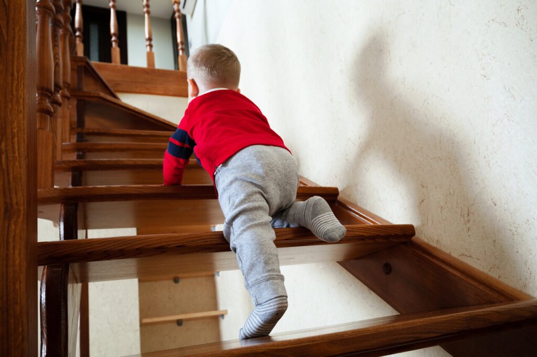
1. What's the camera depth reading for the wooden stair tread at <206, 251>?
Somewhere near 1061 mm.
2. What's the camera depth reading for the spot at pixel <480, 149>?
Somewhere near 1095 mm.
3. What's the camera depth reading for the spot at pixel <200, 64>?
Somewhere near 1378 mm.
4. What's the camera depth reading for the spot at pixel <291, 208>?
Somewhere near 1226 mm.
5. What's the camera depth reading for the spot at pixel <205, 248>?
Somewhere near 1056 mm.
